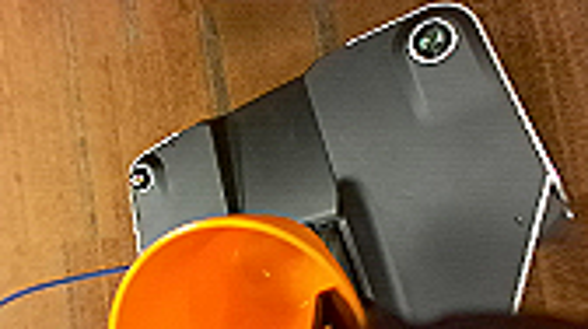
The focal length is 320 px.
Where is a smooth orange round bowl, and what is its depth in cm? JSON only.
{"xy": [236, 271], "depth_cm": 17.3}
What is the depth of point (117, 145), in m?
1.03
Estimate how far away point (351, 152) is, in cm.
42.6
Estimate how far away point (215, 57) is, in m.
0.87
